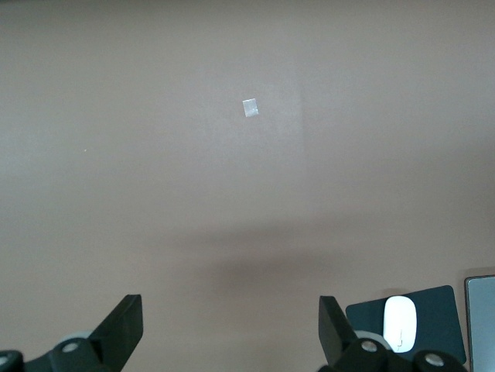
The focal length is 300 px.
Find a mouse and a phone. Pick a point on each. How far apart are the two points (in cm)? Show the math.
Mouse: at (399, 315), depth ~ 54.7 cm
Phone: at (480, 287), depth ~ 55.1 cm
Offset across the image ~ 16.1 cm
Depth offset = 55.1 - 54.7 = 0.4 cm
Total distance = sqrt(offset across the image**2 + depth offset**2) = sqrt(16.1**2 + 0.4**2) = 16.1 cm
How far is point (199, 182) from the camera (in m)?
0.56
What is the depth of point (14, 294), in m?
0.61
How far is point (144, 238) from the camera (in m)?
0.58
